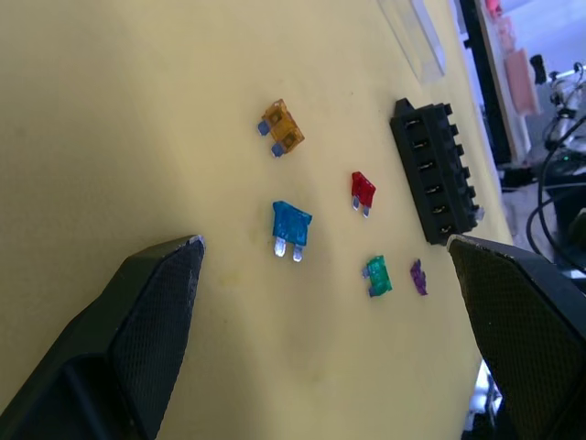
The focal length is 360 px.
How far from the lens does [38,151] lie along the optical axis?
2.95 inches

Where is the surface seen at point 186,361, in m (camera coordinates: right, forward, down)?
(-0.027, 0.091, 0.036)

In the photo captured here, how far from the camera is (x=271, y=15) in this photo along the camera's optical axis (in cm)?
15.4

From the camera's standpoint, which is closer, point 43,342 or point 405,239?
point 43,342

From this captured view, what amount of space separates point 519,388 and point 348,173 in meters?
0.124

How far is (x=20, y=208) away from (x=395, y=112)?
23.4 cm

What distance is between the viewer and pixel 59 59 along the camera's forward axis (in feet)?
0.268

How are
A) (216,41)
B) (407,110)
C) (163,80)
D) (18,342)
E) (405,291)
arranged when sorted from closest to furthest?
(18,342) → (163,80) → (216,41) → (405,291) → (407,110)

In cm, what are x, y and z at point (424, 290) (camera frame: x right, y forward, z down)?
(8.3, 23.0, 4.6)

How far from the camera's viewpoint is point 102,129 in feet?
0.283

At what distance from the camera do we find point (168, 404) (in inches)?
3.32

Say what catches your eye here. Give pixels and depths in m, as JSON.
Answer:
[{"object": "blue fuse", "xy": [293, 230], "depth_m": 0.131}]

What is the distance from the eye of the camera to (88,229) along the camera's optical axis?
8.0cm

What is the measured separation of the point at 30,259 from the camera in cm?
7.0

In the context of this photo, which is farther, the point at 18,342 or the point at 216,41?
the point at 216,41

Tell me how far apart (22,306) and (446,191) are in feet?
0.768

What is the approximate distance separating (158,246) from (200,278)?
0.054 ft

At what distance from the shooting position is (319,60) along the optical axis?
0.180 meters
